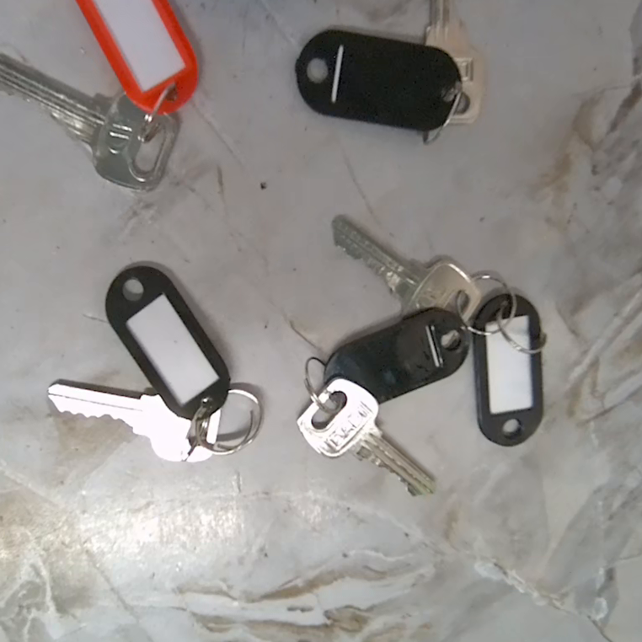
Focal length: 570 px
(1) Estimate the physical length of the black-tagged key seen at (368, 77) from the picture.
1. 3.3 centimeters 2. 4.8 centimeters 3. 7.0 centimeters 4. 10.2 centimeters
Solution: 2
